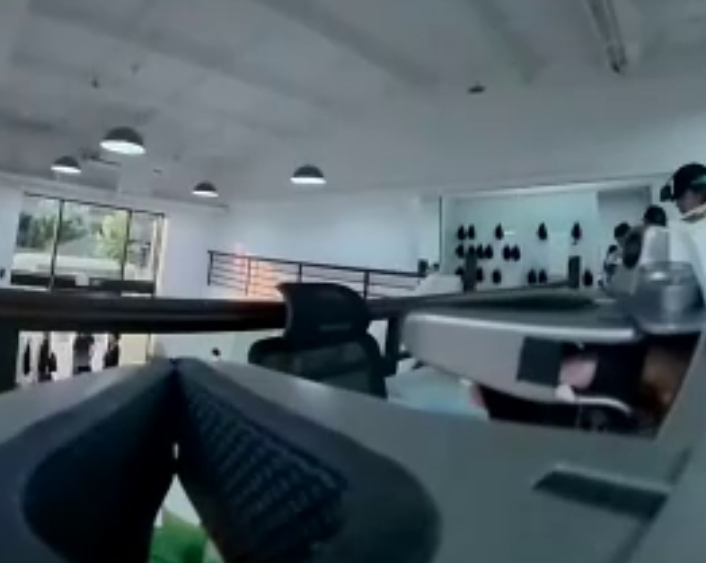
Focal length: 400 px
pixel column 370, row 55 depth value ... 15.2 feet.
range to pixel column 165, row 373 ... 0.3 feet.
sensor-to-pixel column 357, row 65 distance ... 15.9 feet.
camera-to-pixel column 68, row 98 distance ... 14.4 feet.
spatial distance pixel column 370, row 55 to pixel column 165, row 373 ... 17.3 feet.
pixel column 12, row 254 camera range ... 18.3 feet.
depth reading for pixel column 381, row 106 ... 20.1 feet.
